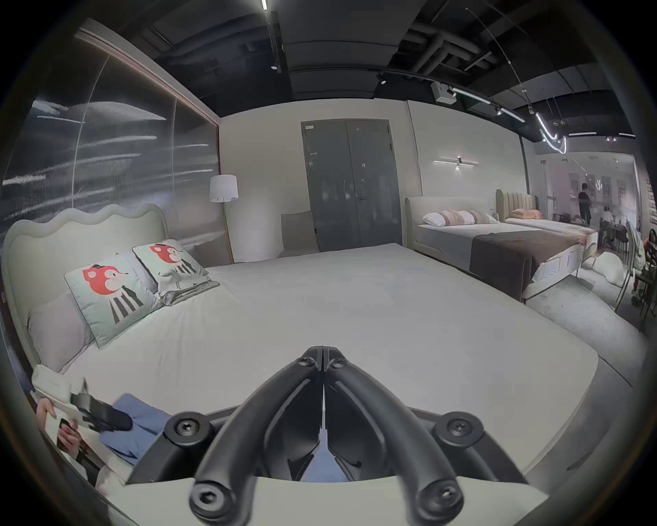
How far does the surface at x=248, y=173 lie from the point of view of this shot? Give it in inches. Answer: Estimated at 104.3 inches.
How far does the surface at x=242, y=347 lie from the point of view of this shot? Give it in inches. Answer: Estimated at 17.0 inches.
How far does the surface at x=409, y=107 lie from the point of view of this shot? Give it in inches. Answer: Estimated at 98.4 inches.
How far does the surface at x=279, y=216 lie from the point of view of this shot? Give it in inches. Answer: Estimated at 112.5 inches.
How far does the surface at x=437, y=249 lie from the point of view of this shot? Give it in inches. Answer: Estimated at 89.5 inches.
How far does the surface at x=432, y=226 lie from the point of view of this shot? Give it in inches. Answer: Estimated at 100.7 inches.
